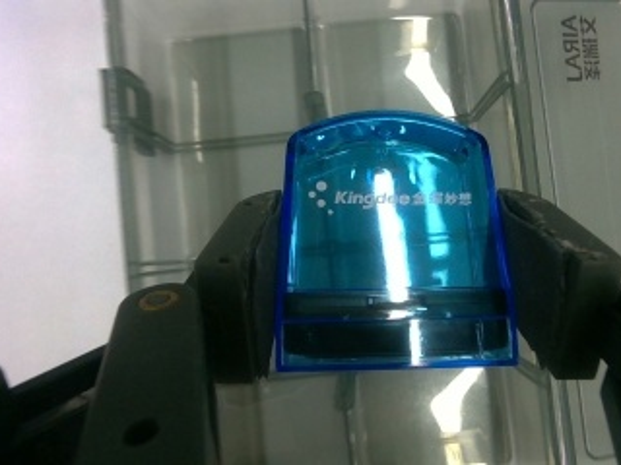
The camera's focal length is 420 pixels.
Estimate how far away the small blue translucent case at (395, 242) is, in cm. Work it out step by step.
Physical size ≈ 5.3 cm
Opposite edges: (395, 113), (395, 367)
Size in pixels = 367 - 113 = 254 px
Depth = focal length * physical size / size in pixels = 420 * 5.3 / 254 = 8.8 cm
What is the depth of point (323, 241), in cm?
8.7
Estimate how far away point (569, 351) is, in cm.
7.7
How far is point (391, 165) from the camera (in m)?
0.090
